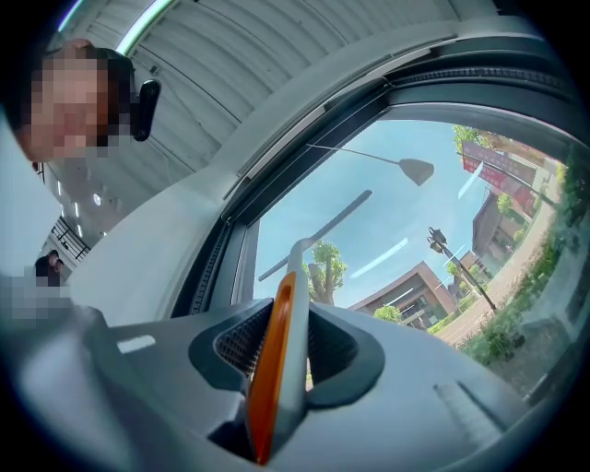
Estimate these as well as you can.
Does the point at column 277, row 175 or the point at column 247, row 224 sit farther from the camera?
The point at column 247, row 224.
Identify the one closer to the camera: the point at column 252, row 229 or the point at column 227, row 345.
The point at column 227, row 345.
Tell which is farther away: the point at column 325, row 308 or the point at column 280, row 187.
The point at column 280, row 187.
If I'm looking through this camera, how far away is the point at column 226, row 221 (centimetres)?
52.6 cm.
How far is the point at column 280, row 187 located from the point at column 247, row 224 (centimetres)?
22.2 cm.
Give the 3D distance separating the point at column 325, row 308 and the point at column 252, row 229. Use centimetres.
54.4 cm.
